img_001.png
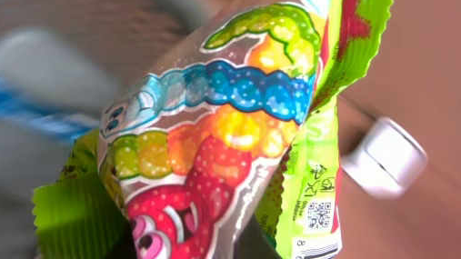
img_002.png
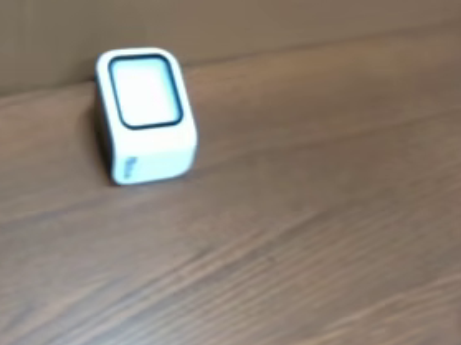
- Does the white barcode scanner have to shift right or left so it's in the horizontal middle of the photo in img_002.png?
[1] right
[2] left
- 1
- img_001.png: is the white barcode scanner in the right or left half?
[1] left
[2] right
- 2
